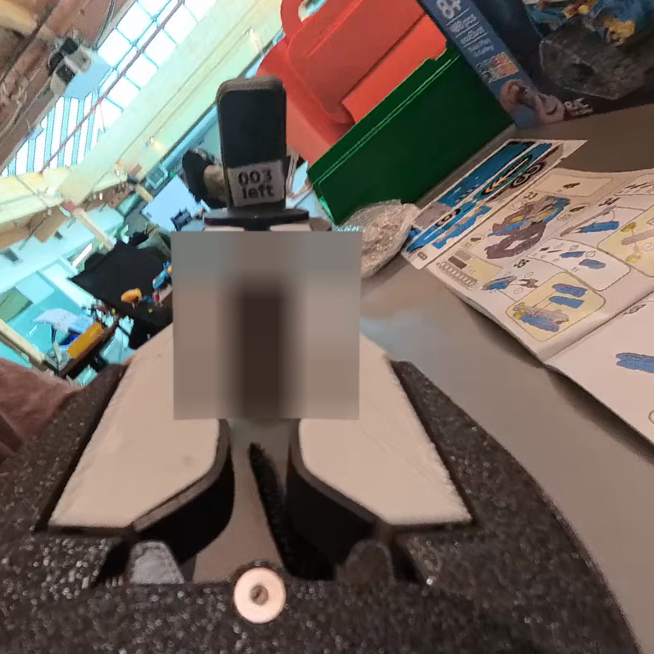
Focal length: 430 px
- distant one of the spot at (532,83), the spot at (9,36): The spot at (9,36).
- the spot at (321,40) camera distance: 647 millimeters.
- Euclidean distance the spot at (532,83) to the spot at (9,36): 5768 millimeters.
